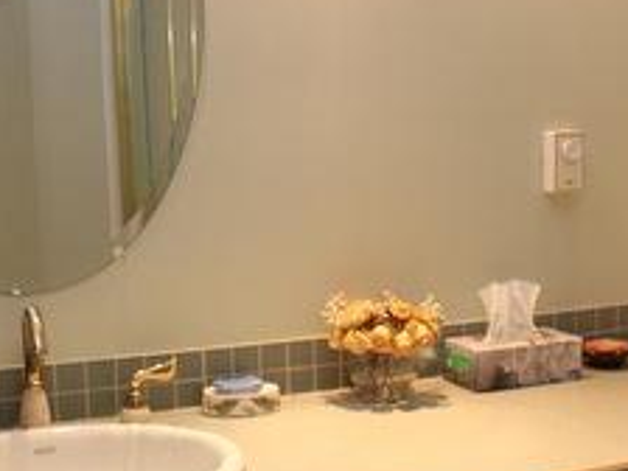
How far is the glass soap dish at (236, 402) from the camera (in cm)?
195.0
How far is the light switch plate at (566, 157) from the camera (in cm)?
225.4
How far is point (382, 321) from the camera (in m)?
1.978
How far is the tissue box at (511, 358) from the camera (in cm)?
212.3
